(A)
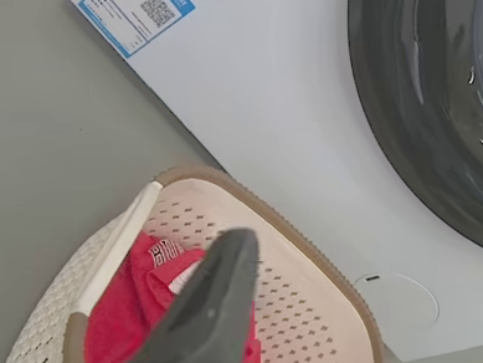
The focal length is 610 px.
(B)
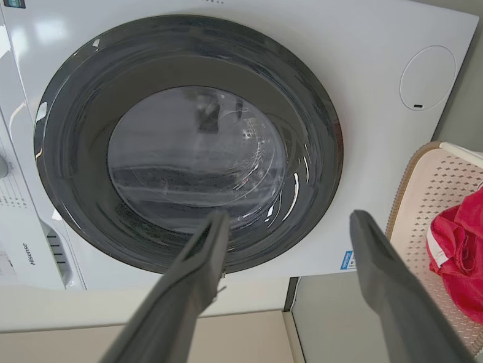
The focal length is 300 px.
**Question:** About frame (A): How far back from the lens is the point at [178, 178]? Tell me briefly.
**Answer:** It's 48.7 centimeters away.

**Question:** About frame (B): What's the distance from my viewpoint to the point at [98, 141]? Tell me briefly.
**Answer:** Roughly 50.6 centimeters from the viewpoint.

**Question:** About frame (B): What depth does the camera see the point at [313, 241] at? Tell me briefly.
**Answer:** 66.8 centimeters or so.

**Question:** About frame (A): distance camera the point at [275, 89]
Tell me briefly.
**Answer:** It's roughly 59.9 centimeters from the lens.

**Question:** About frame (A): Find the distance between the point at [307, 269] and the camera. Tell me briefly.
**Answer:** Approximately 57.6 centimeters.

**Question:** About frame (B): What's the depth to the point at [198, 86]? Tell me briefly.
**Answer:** That's 45.1 centimeters.

